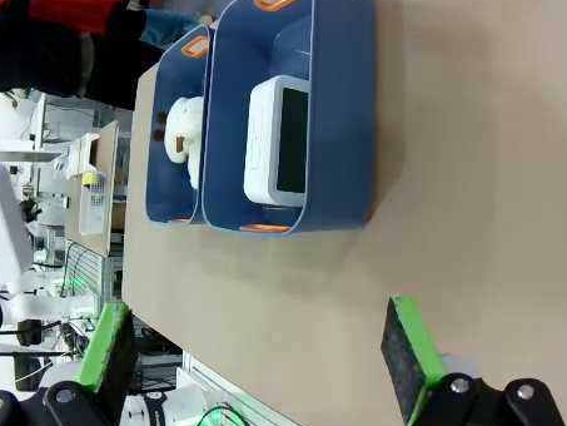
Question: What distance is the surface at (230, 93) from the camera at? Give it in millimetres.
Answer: 554

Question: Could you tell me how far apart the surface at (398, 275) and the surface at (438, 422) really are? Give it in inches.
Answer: 13.4

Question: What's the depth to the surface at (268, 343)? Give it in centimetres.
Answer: 57.6

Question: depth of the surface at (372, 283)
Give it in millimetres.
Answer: 442

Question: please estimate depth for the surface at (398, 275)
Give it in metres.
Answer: 0.417

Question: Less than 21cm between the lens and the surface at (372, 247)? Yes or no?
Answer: No

